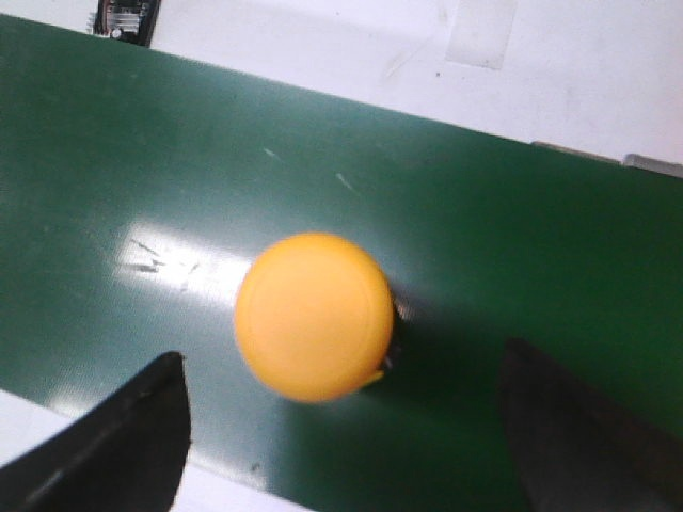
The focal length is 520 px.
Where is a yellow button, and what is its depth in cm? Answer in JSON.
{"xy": [314, 309], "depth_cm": 12.0}
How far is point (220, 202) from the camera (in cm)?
20.8
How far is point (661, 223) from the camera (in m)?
0.187
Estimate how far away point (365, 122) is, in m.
0.207
